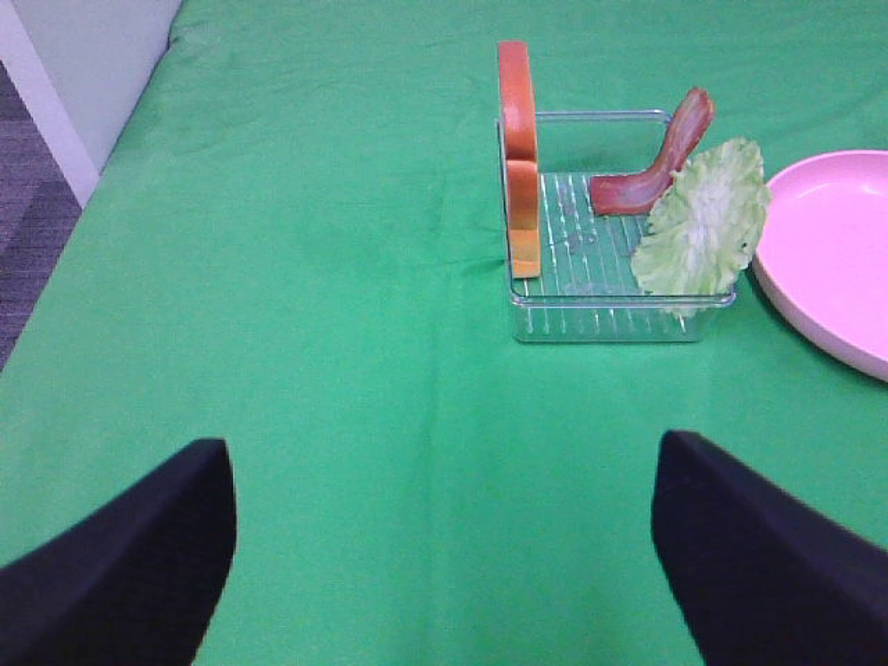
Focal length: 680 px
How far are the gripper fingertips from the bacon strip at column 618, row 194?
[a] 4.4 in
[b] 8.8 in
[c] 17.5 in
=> [c] 17.5 in
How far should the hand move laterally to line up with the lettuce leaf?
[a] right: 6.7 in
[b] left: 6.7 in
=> [a] right: 6.7 in
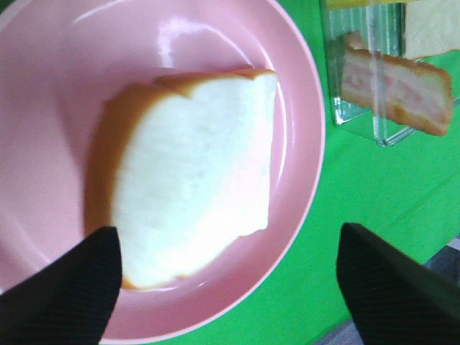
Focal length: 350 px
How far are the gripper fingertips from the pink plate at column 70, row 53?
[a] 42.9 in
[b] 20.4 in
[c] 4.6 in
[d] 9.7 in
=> [c] 4.6 in
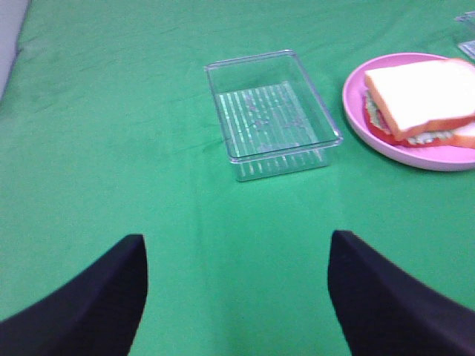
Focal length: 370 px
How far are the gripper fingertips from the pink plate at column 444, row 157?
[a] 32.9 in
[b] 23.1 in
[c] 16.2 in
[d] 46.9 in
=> [c] 16.2 in
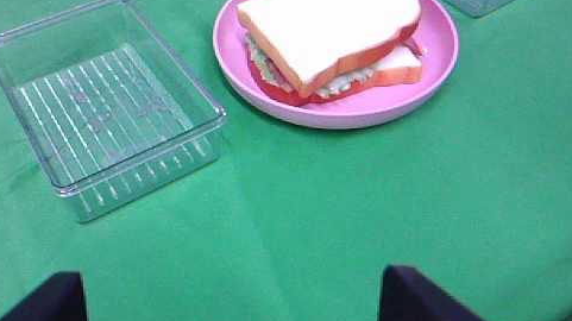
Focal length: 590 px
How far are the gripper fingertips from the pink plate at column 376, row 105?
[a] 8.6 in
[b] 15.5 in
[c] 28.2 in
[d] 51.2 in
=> [b] 15.5 in
